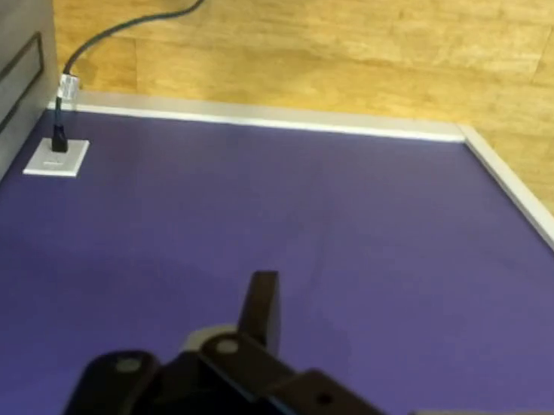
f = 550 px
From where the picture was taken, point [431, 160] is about 115 centimetres away.
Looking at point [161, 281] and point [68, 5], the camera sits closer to point [161, 281].
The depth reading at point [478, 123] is 132 centimetres.
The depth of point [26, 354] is 62 centimetres.
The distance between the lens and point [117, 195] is 90 centimetres.
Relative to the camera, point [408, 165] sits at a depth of 112 centimetres.
